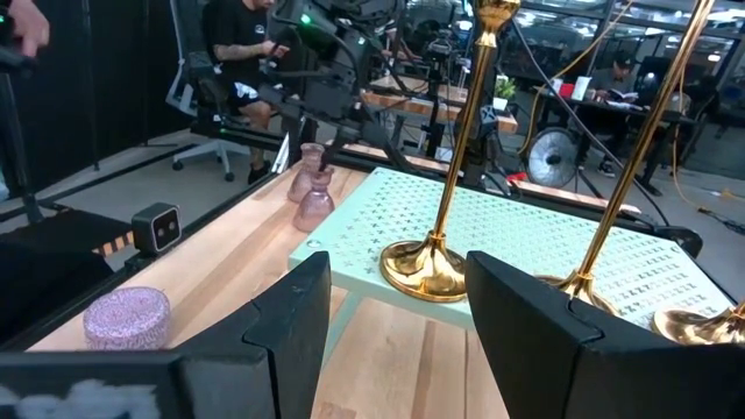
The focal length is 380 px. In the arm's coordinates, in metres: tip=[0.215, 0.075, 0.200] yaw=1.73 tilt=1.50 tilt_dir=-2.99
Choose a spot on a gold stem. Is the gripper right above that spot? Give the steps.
Gold stem: pixel (696, 23)
Going straight down, the gripper lands: below the image
Offset right in the image ≈ 0.139 m
Offset up in the image ≈ 0.109 m
Image right, in the arm's axes = (cos(yaw), sin(yaw)) = (cos(1.73), sin(1.73)) = (-0.159, 0.987)
Image up, in the arm's axes = (-sin(yaw), cos(yaw)) = (-0.987, -0.159)
Move = offset right × image right + offset up × image up = 0.139 × (-0.159, 0.987) + 0.109 × (-0.987, -0.159) = (-0.130, 0.120) m
Target = tip + move = (0.215, 0.075) + (-0.130, 0.120) = (0.085, 0.195) m
Distance to move = √((-0.130)² + 0.120²) = 0.177 m
Lined up (within 0.02 m)? 0.177 ≥ 0.02, so no
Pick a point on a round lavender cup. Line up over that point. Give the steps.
Round lavender cup: pixel (128, 315)
Going straight down, the gripper lands: below the image
Offset right in the image ≈ -0.191 m
Offset up in the image ≈ 0.153 m
Image right, in the arm's axes = (cos(yaw), sin(yaw)) = (cos(1.73), sin(1.73)) = (-0.159, 0.987)
Image up, in the arm's axes = (-sin(yaw), cos(yaw)) = (-0.987, -0.159)
Move = offset right × image right + offset up × image up = -0.191 × (-0.159, 0.987) + 0.153 × (-0.987, -0.159) = (-0.121, -0.213) m
Target = tip + move = (0.215, 0.075) + (-0.121, -0.213) = (0.094, -0.138) m
Distance to move = √((-0.121)² + (-0.213)²) = 0.245 m
Already lined up (within 0.02 m)? 0.245 ≥ 0.02, so no
